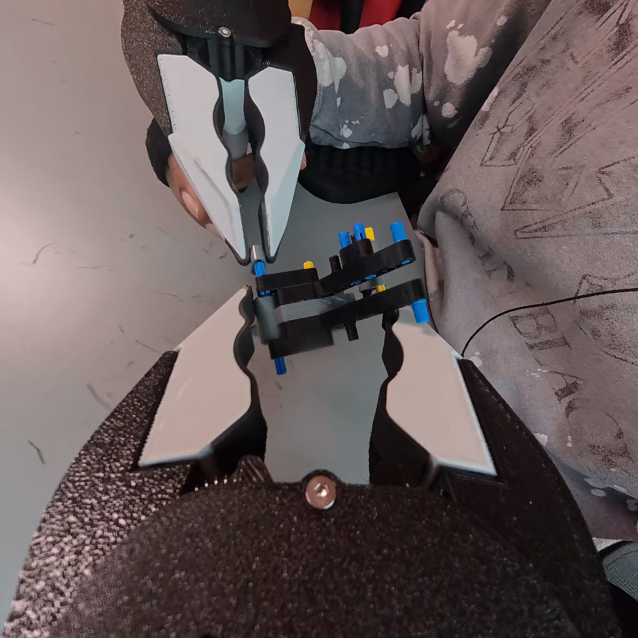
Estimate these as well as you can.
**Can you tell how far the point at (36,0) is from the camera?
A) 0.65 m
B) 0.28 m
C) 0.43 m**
B

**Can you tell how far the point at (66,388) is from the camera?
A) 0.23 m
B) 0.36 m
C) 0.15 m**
C

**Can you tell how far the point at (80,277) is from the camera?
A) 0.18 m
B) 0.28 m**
A

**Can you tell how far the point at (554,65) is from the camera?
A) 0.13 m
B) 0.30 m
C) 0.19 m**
C

